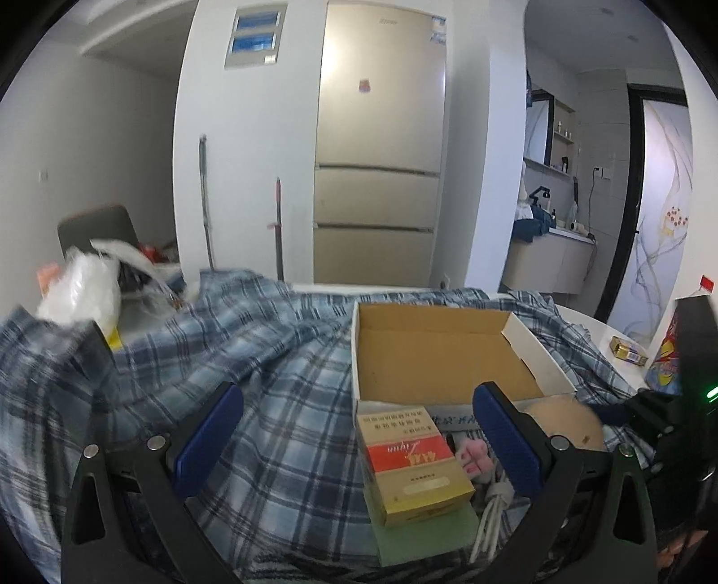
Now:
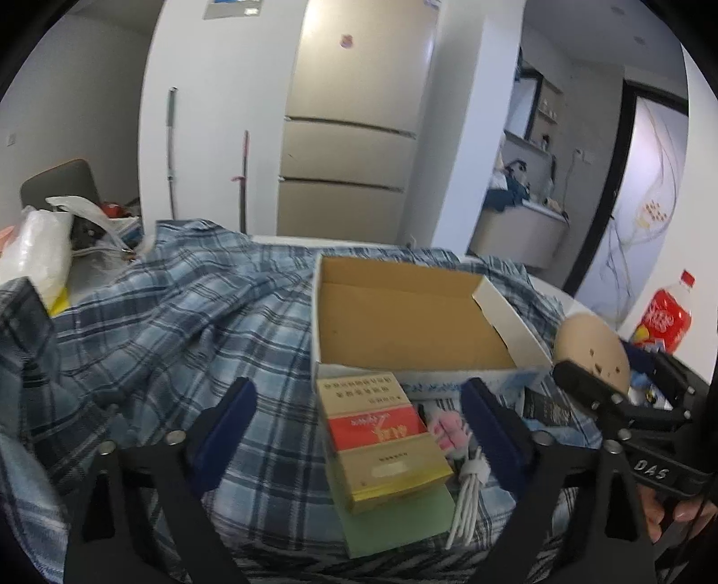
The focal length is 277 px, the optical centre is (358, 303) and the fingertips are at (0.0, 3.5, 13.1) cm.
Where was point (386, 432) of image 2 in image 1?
[417, 457]
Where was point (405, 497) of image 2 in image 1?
[432, 512]
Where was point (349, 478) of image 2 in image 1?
[383, 495]
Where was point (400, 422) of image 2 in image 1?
[430, 449]
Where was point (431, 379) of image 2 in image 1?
[460, 412]
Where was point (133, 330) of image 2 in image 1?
[186, 370]
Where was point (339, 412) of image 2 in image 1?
[376, 441]
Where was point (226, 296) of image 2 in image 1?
[272, 342]
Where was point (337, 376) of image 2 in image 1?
[375, 411]
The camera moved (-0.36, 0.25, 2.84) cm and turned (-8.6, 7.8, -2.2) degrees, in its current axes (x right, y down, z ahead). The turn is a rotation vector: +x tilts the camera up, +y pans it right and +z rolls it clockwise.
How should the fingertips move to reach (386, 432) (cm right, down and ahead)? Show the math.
In image 1: (417, 457)
Lens distortion: too large to triangulate
Depth ≈ 14.3 cm
Right of the camera ≈ 1.5 cm
Down from the camera ≈ 7.3 cm
From the fingertips = (right, down, depth) - fingertips = (1.5, 7.3, 14.3) - (0.0, 3.5, 13.1) = (1.5, 3.8, 1.2) cm
Between the fingers? no
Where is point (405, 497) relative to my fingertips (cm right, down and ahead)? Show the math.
In image 1: (432, 512)
Lens distortion: too large to triangulate
Depth ≈ 12.0 cm
Right of the camera ≈ 2.5 cm
Down from the camera ≈ 10.4 cm
From the fingertips = (right, down, depth) - fingertips = (2.5, 10.4, 12.0) - (0.0, 3.5, 13.1) = (2.5, 6.9, -1.1) cm
Between the fingers? no
